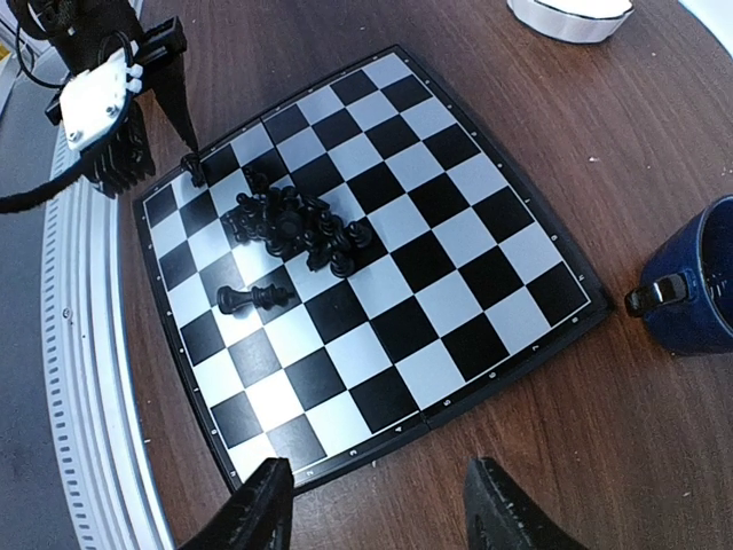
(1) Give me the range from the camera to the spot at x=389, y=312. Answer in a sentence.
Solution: The camera is 24.0 cm from the spot at x=389, y=312.
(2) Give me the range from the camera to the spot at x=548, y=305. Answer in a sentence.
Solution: The camera is 22.6 cm from the spot at x=548, y=305.
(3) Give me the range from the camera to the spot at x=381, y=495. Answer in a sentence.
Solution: The camera is 22.4 cm from the spot at x=381, y=495.
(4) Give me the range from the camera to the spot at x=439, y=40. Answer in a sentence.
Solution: The camera is 32.0 cm from the spot at x=439, y=40.
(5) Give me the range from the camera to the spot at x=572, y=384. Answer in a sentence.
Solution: The camera is 22.5 cm from the spot at x=572, y=384.
